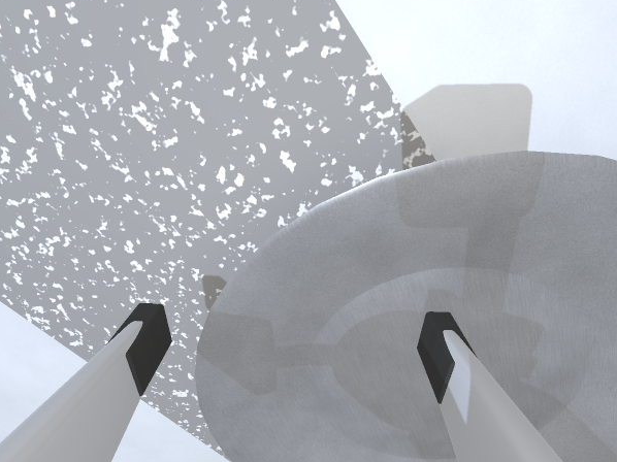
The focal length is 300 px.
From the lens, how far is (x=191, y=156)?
123 mm

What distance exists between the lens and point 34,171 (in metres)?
0.131

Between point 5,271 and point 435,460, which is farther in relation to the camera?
point 435,460

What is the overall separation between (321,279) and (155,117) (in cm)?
9.5

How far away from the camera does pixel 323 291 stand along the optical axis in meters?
0.136

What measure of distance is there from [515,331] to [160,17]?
0.201m

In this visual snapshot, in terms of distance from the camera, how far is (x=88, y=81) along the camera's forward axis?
0.114 meters

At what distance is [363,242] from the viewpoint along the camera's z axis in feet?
0.390

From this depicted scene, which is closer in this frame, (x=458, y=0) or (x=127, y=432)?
(x=458, y=0)

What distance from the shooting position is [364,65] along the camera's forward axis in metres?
0.105

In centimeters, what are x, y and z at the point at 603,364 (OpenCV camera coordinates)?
(14.8, 6.7, 14.7)

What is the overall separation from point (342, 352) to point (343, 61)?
136mm

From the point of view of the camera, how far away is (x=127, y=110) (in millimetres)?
118

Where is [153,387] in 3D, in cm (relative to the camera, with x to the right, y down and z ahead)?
(-9.8, 9.9, 18.8)

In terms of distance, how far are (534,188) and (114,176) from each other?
0.164 m

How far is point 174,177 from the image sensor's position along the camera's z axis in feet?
0.420

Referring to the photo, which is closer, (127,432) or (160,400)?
(160,400)
